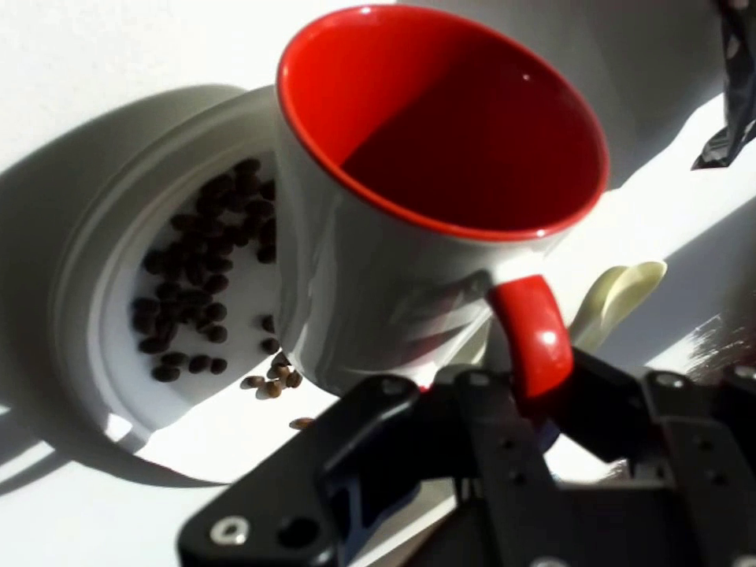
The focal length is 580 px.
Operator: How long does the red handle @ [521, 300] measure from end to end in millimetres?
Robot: 26 millimetres
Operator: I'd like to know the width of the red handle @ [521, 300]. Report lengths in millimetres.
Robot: 14 millimetres
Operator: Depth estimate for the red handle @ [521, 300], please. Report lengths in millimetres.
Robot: 131 millimetres
